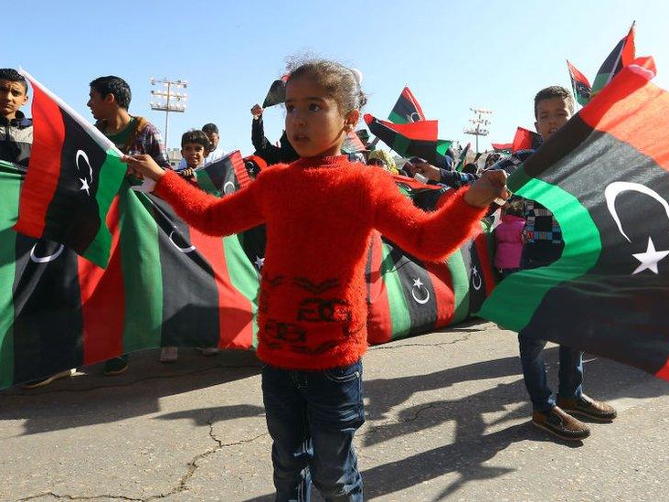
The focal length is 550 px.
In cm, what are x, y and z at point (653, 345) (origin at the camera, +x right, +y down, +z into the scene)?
(115, 34, 189)

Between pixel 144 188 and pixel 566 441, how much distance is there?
2.39 m

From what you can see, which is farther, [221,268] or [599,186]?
[221,268]

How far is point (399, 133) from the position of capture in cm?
589

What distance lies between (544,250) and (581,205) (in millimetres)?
845

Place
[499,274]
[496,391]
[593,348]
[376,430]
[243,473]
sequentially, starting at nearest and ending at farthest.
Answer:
[593,348] < [243,473] < [376,430] < [496,391] < [499,274]

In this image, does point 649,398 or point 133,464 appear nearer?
point 133,464

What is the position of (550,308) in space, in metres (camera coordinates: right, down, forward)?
(0.87, 0.23, 2.13)

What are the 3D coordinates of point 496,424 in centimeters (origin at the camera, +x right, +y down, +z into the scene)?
(93, 100, 307)

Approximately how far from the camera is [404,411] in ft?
10.8

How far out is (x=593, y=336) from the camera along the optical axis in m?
2.02

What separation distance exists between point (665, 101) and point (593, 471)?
168 cm

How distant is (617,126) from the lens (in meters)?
2.02

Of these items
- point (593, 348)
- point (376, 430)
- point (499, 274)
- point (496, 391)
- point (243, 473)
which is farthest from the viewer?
point (499, 274)

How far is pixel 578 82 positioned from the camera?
26.9ft

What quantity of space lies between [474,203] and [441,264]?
4.00 metres

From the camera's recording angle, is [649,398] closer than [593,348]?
No

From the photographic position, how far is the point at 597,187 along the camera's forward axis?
2.14 m

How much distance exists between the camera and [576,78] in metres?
8.25

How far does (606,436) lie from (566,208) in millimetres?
1432

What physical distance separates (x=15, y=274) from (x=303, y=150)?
2411mm

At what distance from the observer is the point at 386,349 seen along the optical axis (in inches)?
183

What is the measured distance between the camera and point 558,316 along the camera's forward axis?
6.92 feet
